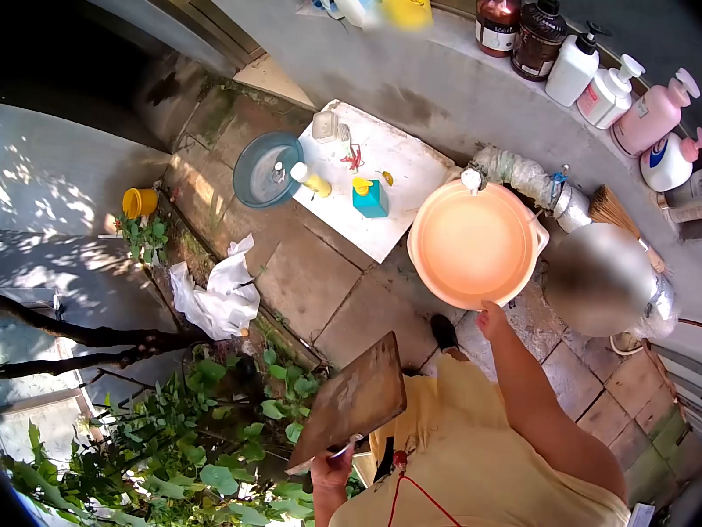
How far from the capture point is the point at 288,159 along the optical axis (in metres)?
1.052

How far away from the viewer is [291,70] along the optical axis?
3.408 ft

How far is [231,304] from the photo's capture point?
4.570 feet

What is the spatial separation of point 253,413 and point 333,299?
3.075ft

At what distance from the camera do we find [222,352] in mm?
1620

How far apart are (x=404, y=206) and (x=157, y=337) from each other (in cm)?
145.1

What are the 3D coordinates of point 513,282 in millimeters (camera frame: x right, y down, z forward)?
(454, 52, 656)

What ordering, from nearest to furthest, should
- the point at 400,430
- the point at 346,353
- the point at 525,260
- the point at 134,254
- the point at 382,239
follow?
the point at 400,430 < the point at 525,260 < the point at 382,239 < the point at 346,353 < the point at 134,254

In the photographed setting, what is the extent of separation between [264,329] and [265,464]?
36.71 inches

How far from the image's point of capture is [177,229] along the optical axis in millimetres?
1759

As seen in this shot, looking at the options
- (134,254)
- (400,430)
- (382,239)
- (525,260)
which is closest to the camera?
(400,430)

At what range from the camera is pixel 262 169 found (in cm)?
108.7

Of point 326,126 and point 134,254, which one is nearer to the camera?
point 326,126

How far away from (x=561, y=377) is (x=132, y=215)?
318.6 cm

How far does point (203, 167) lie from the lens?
1.793 metres

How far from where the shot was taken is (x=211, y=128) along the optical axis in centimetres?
176.1

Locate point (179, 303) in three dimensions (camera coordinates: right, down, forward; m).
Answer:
(-1.269, 0.283, 1.685)

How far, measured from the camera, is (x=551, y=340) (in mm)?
1046

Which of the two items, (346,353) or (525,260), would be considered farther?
(346,353)

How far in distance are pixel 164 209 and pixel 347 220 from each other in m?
1.875

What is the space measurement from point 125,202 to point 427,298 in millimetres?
2432

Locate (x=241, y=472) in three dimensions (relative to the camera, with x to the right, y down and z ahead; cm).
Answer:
(-44.1, 80.7, 74.8)
